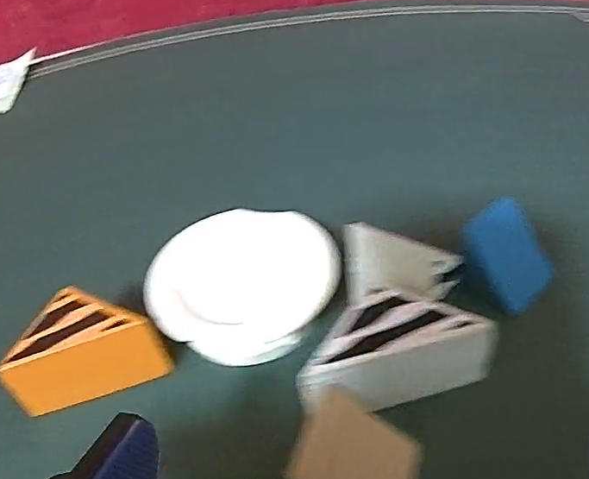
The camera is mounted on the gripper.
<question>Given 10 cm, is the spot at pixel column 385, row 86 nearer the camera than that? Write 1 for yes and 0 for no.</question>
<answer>0</answer>
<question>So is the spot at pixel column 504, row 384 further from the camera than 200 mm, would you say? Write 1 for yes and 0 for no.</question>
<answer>0</answer>
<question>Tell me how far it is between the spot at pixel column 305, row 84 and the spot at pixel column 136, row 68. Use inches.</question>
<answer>The real-world distance between the spot at pixel column 305, row 84 and the spot at pixel column 136, row 68 is approximately 6.0 in.</answer>
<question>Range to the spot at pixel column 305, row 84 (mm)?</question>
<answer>The spot at pixel column 305, row 84 is at a depth of 343 mm.</answer>
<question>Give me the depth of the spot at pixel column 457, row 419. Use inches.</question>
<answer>From where the picture was taken, the spot at pixel column 457, row 419 is about 6.2 in away.</answer>
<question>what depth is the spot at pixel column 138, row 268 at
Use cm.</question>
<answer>Along the camera's viewing axis, the spot at pixel column 138, row 268 is 22.9 cm out.</answer>
